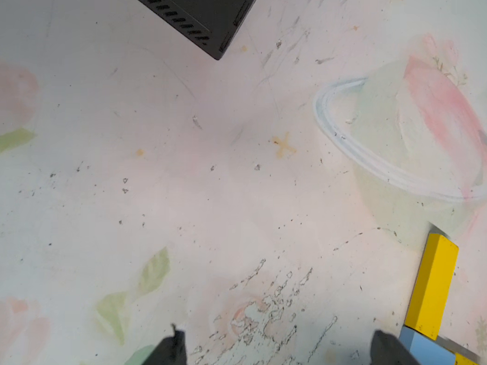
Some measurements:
What's the minimum gripper opening that fits around the short yellow wooden block at (441, 251)? Roughly 1.3 in.
depth of the short yellow wooden block at (441, 251) The camera is 12.3 in from the short yellow wooden block at (441, 251).
